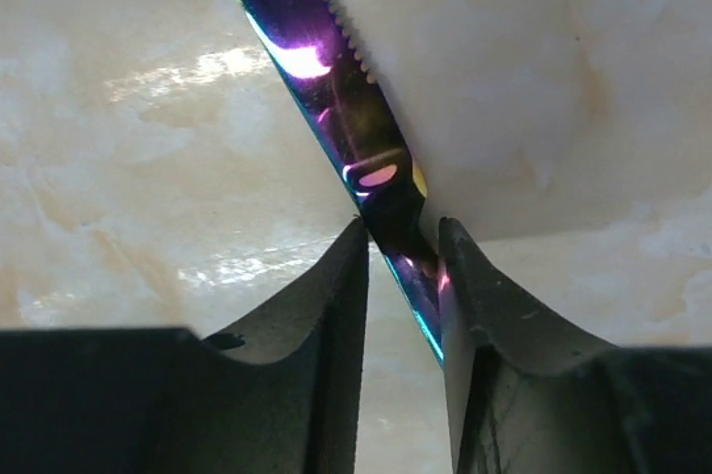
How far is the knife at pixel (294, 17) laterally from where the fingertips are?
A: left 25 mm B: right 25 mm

A

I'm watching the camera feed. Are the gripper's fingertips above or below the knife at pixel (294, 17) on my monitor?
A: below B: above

A

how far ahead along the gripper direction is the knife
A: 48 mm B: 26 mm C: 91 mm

B

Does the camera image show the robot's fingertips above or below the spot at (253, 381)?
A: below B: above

B

